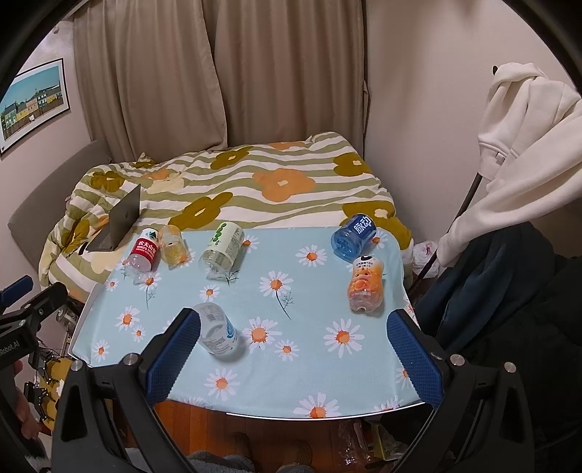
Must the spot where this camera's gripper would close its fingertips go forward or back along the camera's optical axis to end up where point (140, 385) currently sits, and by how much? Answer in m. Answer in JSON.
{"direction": "back", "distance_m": 0.075}

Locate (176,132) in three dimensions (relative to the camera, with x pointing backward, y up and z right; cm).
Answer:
(-135.4, 86.2, -86.1)

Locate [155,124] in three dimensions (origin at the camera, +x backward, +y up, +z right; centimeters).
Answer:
(-130.5, 95.6, -105.7)

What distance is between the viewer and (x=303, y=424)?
752mm

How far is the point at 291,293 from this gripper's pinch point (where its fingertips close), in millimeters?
274

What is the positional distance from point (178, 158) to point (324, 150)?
100.5cm

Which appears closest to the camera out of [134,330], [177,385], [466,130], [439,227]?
[177,385]

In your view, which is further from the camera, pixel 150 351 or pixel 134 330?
pixel 134 330

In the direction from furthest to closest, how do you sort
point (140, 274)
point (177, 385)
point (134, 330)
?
point (140, 274), point (134, 330), point (177, 385)

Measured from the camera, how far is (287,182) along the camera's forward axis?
3.373 ft

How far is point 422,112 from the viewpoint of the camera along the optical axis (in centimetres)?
70.8

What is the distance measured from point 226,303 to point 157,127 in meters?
1.682

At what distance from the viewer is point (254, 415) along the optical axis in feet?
0.808

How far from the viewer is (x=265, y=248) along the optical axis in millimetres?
481

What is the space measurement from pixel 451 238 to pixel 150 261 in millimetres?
569

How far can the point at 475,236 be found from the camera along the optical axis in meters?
0.209

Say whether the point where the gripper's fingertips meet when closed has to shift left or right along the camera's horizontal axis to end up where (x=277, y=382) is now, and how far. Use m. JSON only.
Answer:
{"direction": "left", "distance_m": 0.022}

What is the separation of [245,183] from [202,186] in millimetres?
281

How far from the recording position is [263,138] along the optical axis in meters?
1.515

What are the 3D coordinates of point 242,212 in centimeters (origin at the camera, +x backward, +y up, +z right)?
(-84.8, 13.7, -19.0)

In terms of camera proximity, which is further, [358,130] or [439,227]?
[358,130]

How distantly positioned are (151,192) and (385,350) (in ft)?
4.196

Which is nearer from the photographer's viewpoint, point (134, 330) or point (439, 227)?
point (134, 330)

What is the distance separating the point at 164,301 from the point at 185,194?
825mm

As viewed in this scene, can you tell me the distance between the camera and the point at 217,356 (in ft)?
1.035

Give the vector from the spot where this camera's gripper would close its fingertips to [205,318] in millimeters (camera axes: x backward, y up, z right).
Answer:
(-153, -61, -121)

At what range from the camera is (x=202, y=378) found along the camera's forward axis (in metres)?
0.286
